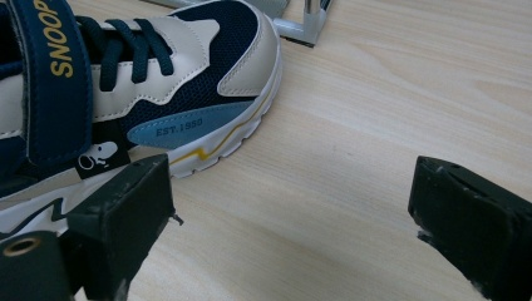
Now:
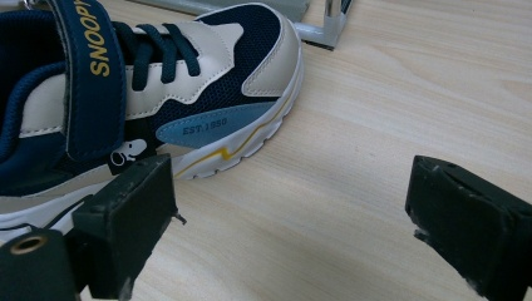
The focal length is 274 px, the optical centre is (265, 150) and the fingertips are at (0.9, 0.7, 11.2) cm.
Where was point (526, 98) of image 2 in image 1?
[497, 99]
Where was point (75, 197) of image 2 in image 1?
[43, 201]
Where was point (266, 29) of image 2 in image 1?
[243, 26]
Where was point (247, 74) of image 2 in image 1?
[223, 73]
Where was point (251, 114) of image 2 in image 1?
[228, 114]
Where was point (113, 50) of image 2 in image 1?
[77, 49]
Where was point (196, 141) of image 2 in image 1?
[170, 142]
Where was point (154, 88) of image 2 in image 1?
[124, 88]
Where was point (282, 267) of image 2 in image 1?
[260, 268]
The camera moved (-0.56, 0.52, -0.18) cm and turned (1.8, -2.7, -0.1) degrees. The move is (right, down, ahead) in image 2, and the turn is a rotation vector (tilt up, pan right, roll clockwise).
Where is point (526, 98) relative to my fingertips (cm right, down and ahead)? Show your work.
Same point in image 1: (497, 99)
Lens distortion: small
With the camera's turn undone = (497, 99) rotated by (-1.8, 2.7, 0.1) degrees = (519, 106)
Parallax in y = 106 - 98 = 8 px, too small to triangulate
Depth by eye: about 17.8 cm
Right of the camera = (x - centre x) * depth / focal length = (526 - 265) * 17.8 / 274 = 17.0 cm
Down from the camera = (y - centre y) * depth / focal length = (98 - 150) * 17.8 / 274 = -3.4 cm
Offset = (right, down, depth) - fingertips = (17.0, -3.4, 17.8) - (0.9, 0.7, 11.2) = (16.1, -4.1, 6.6) cm
Is that point where the fingertips would close? no
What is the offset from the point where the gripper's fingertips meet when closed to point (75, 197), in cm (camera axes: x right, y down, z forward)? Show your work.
Same point in image 1: (43, 201)
Lens distortion: small
With the camera's turn undone = (43, 201) rotated by (-1.8, 2.7, 0.1) degrees = (62, 208)
Parallax in x = 62 - 75 = -13 px
Pixels from centre = 62 - 265 = -203 px
Depth = (focal length * move right - pixels from centre * move ahead) / parallax = (274 * (-0.56) - (-203) * (-0.18)) / (-13) = (-153.44 - 36.54) / (-13) = -189.98 / (-13) = 14.6 cm
Right of the camera = (x - centre x) * depth / focal length = (75 - 265) * 14.6 / 274 = -10.1 cm
Down from the camera = (y - centre y) * depth / focal length = (197 - 150) * 14.6 / 274 = 2.5 cm
Offset = (right, down, depth) - fingertips = (-10.1, 2.5, 14.6) - (0.9, 0.7, 11.2) = (-11.0, 1.8, 3.4) cm
Is that point where the fingertips would close? no
